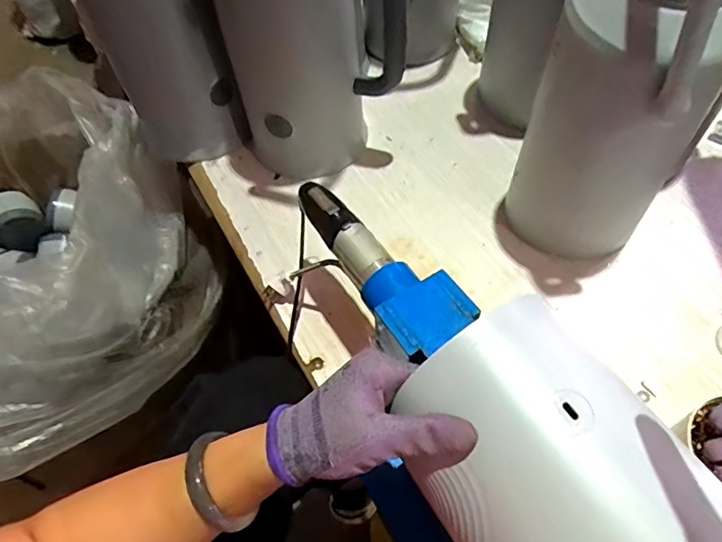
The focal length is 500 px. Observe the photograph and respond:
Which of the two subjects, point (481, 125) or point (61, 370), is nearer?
point (61, 370)

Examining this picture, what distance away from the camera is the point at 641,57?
0.391 metres

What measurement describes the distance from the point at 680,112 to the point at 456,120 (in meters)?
0.400

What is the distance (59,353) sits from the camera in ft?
2.119

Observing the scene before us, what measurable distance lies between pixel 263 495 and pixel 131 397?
0.463 meters

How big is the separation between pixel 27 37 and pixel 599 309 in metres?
2.311

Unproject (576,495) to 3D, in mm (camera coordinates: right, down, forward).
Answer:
(117, 121, 264)

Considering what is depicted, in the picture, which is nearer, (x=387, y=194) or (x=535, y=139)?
(x=535, y=139)

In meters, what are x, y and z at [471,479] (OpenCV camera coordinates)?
(0.065, 0.123, 0.290)

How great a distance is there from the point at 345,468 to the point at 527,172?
16.72 inches

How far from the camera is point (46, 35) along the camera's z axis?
189.0 cm

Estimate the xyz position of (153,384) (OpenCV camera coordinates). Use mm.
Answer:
(-304, 167, 751)

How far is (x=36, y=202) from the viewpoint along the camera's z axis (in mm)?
1060

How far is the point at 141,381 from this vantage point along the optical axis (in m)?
0.736

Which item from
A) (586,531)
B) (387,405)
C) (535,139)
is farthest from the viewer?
(535,139)

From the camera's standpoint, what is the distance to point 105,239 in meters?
0.674

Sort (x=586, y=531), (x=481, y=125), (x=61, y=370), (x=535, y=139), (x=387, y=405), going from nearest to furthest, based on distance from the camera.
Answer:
(x=586, y=531), (x=387, y=405), (x=535, y=139), (x=61, y=370), (x=481, y=125)

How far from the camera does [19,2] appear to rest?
173.7 centimetres

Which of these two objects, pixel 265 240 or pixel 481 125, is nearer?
pixel 265 240

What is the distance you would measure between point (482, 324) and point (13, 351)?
1.976 ft

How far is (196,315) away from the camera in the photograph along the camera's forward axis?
2.649 ft

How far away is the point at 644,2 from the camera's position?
0.384 metres

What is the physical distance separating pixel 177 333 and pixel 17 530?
0.422 m
